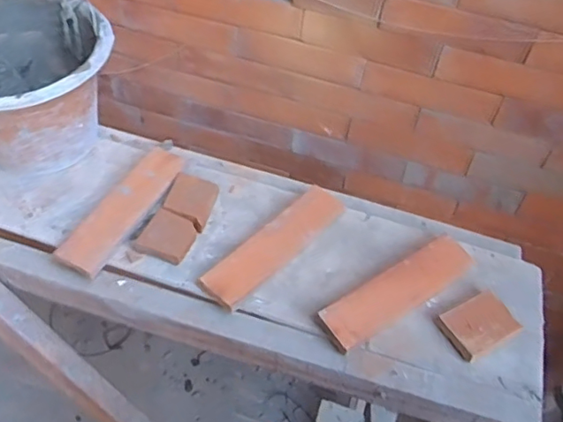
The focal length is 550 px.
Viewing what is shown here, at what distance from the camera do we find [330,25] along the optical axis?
89.8cm

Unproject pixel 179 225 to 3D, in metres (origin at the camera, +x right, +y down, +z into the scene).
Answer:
(-0.134, 0.019, 0.719)

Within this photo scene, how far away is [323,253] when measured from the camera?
0.73m

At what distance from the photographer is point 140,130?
1.20 meters

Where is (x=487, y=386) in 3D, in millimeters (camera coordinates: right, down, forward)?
(237, 202, 628)

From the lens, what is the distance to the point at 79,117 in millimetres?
737

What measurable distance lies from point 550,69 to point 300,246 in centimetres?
47.4

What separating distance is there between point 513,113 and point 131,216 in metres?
0.64

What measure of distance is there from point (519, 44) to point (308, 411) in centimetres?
117.8

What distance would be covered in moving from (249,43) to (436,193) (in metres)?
0.46

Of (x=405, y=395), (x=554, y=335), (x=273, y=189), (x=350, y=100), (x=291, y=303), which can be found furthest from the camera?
(x=554, y=335)

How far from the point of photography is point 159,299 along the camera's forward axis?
2.229ft

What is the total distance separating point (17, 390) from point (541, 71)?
1487mm

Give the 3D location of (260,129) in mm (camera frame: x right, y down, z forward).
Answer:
(-43, -166, 1109)

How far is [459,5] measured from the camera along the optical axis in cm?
80.6

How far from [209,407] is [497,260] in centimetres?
109.7

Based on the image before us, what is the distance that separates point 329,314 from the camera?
648mm

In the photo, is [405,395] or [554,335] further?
[554,335]

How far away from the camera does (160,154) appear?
80.4 cm

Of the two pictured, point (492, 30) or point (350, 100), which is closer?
point (492, 30)

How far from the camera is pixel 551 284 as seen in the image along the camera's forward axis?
1200 millimetres

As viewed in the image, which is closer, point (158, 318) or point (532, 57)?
point (158, 318)

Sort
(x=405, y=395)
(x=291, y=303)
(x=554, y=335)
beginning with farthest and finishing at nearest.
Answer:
1. (x=554, y=335)
2. (x=291, y=303)
3. (x=405, y=395)
